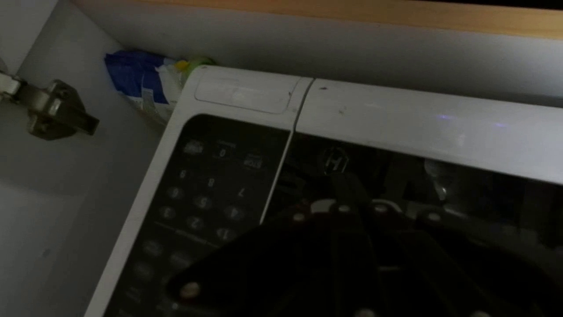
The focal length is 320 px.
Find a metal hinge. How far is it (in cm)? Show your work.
Position in the image: (59, 118)
Edges: (43, 139), (51, 81)
Size in pixels = √((51 − 43)² + (139 − 81)²) = 59 px
Real size ≈ 4.7 cm
Depth = focal length × real size / size in pixels = 320 × 4.7 / 59 = 25.5 cm
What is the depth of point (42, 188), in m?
0.275
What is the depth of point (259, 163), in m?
0.197
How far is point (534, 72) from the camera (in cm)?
17.5
